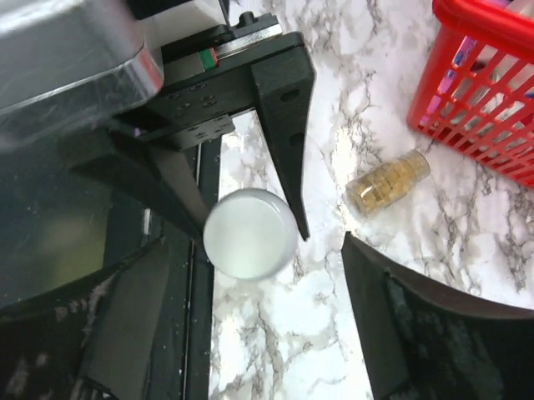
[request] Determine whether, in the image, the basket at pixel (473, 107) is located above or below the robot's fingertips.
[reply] Above.
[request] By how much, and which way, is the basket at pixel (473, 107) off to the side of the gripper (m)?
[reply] Right by 0.208 meters.
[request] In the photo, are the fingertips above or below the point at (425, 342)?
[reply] Above.
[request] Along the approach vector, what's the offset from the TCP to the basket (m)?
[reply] 0.192 meters.
